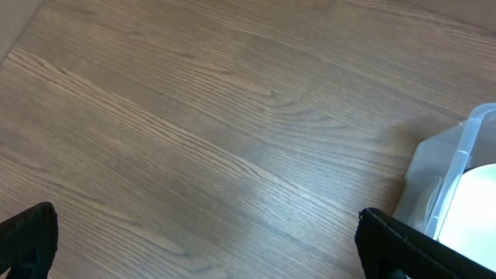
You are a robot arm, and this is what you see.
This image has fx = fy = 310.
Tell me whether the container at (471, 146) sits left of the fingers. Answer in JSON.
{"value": false}
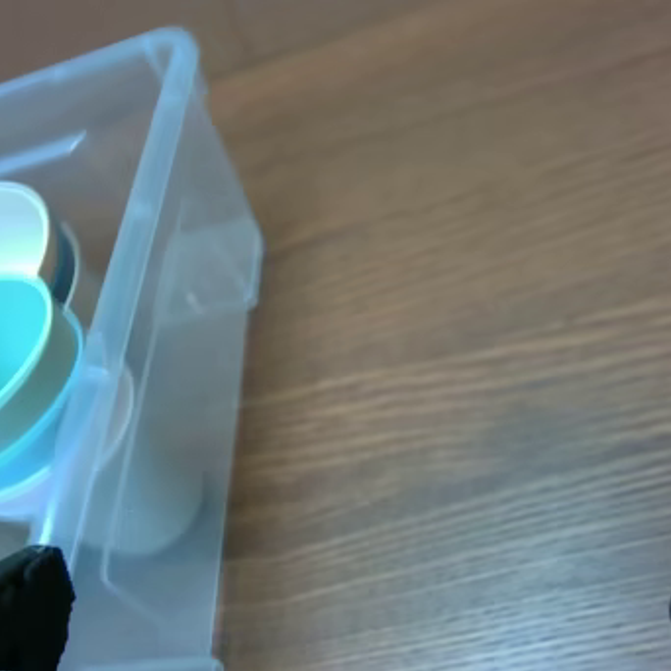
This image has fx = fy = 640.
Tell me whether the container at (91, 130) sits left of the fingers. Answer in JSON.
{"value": true}
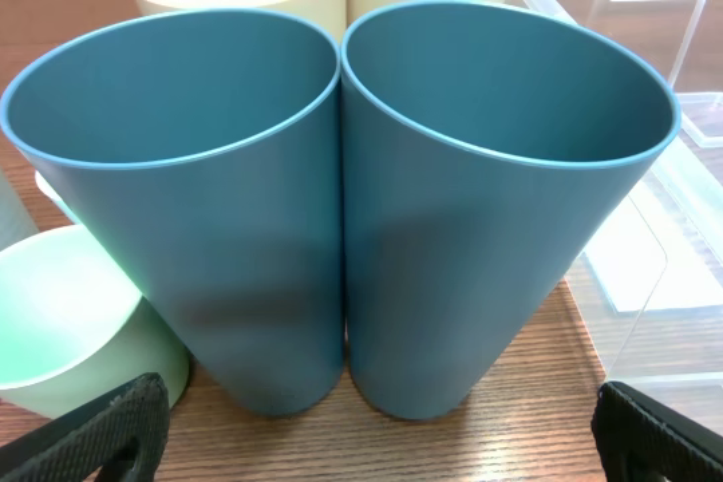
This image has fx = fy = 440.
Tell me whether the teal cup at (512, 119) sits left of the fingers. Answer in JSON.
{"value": false}
